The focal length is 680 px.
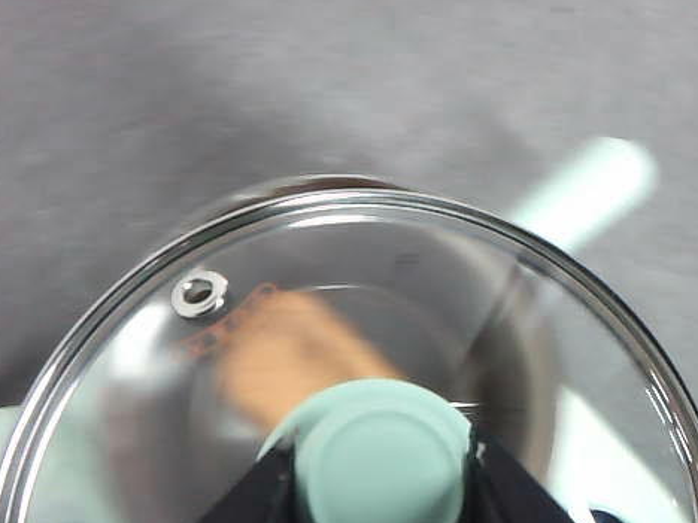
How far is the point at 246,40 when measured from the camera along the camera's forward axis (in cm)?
43.7

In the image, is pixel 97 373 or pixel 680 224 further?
pixel 680 224

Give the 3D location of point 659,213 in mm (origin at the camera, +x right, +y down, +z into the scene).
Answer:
(185, -28, 398)

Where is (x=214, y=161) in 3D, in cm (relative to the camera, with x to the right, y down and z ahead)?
(-7.9, -5.9, 40.7)

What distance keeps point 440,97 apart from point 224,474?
32.0 cm

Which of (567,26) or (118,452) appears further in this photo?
(567,26)

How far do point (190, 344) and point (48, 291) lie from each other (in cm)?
25.4

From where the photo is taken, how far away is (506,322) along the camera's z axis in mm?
167

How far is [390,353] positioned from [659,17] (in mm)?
385

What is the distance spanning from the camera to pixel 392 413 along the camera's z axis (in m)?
0.107

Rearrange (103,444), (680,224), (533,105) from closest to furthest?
(103,444)
(680,224)
(533,105)

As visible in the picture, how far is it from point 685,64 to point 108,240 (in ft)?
1.219

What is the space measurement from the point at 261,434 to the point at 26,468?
0.048 metres

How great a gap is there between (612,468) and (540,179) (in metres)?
0.278

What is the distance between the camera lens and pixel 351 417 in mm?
107

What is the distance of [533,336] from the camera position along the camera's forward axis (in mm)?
165

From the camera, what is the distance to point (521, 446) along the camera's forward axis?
0.160 m

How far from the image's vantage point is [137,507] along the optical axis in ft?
0.493

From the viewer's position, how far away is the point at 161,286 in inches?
6.16

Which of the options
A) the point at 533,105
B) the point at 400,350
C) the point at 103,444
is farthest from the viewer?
the point at 533,105

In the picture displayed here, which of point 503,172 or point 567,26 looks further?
point 567,26

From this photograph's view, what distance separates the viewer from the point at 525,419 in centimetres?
16.2

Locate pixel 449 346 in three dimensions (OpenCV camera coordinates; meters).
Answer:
(0.026, 0.022, 0.171)
